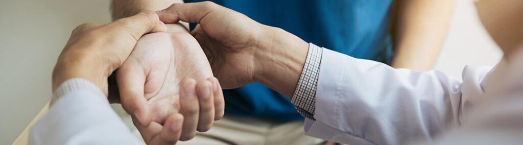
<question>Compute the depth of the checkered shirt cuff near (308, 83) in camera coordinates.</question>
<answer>The checkered shirt cuff near (308, 83) sits about 80.4 cm away.</answer>
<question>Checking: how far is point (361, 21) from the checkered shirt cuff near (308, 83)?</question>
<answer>Roughly 19.1 cm in a straight line.</answer>
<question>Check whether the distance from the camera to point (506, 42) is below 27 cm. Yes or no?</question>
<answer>no</answer>
